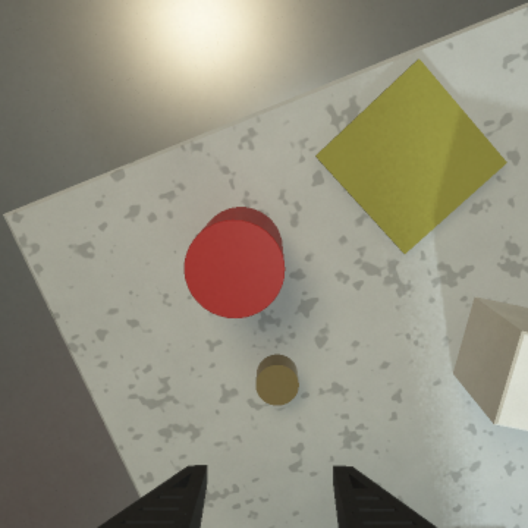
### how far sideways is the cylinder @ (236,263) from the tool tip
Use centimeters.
1.5 cm left, approximately.

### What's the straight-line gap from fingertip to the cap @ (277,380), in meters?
Approximately 0.148 m.

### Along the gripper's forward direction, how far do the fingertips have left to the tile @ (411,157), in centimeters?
About 15.8 cm.

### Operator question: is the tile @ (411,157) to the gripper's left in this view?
no

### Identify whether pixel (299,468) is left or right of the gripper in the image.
The answer is right.

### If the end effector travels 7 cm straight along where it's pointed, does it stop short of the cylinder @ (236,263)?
yes

